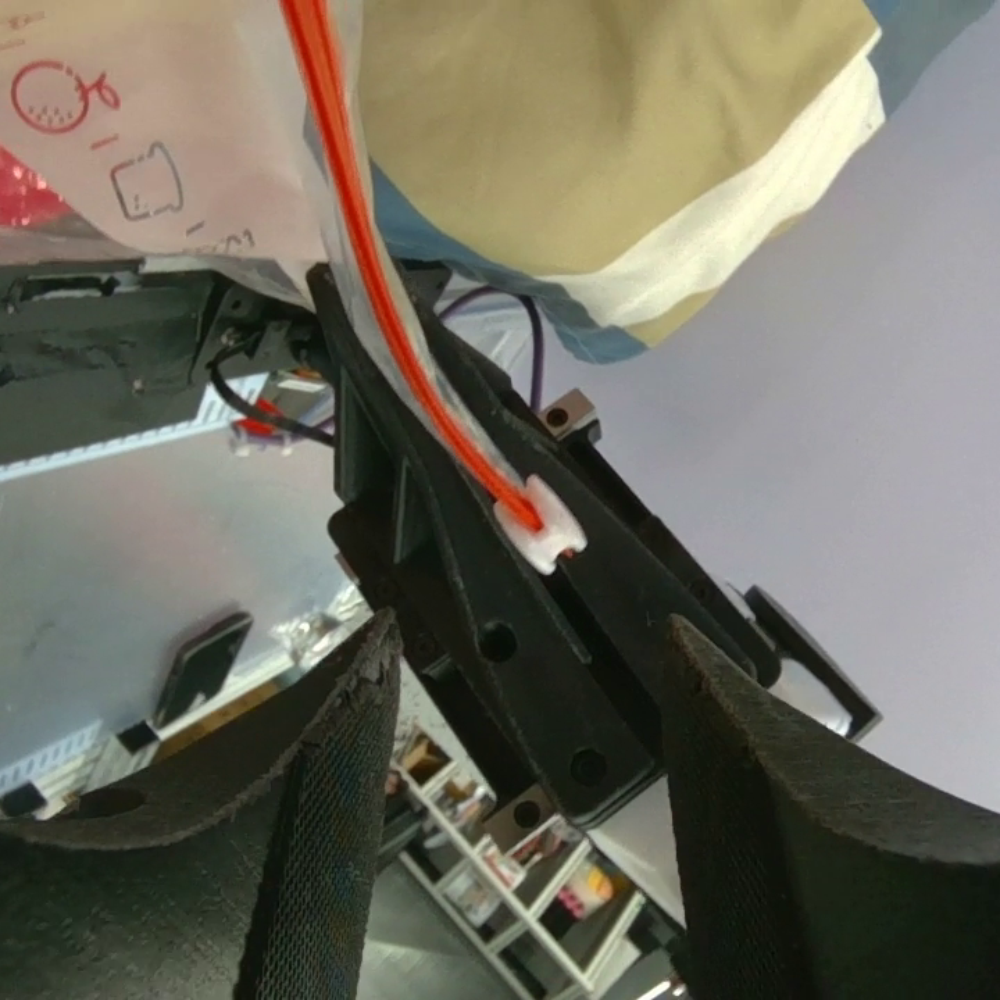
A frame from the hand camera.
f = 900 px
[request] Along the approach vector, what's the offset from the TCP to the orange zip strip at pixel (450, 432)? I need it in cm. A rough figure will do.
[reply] About 4 cm
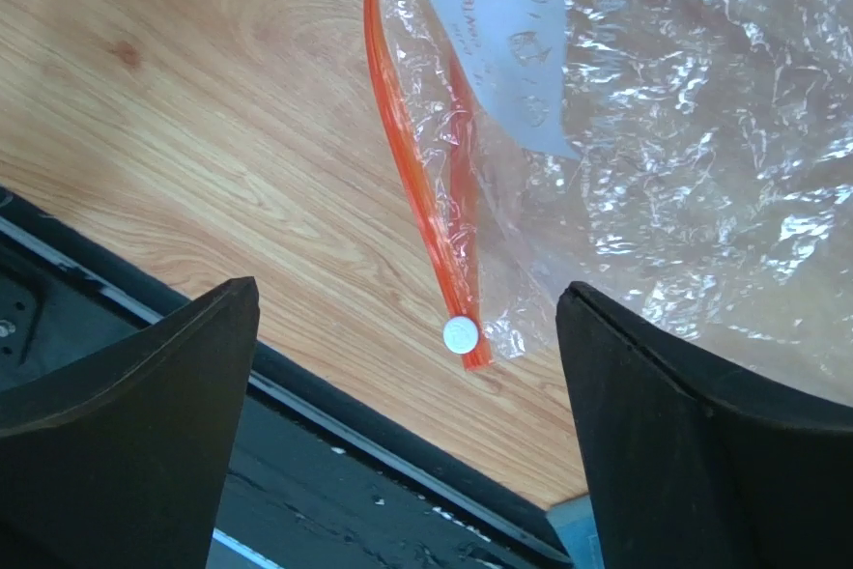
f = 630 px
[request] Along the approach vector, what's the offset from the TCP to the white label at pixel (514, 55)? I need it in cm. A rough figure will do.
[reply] About 15 cm
